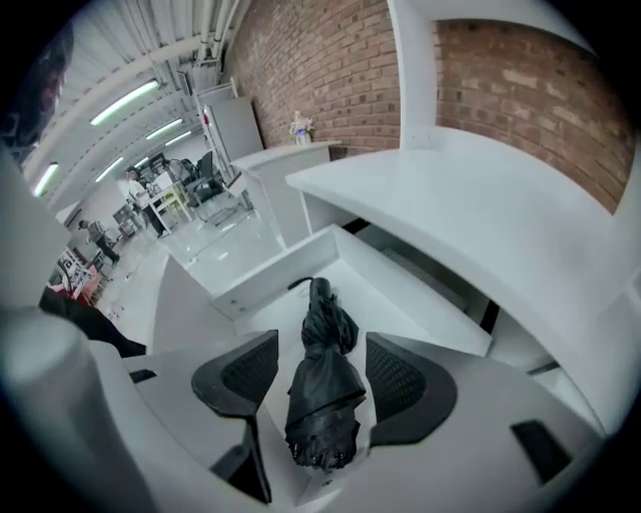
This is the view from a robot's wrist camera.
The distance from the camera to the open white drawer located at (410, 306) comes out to 0.227 m.
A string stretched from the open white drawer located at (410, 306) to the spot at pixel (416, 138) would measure 0.473 m.
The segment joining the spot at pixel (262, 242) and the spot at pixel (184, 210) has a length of 2.267 m.
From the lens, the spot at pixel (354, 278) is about 0.314 m away.
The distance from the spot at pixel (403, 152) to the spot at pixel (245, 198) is 2.062 m.
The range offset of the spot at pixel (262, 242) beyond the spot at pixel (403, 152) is 1.059 m.
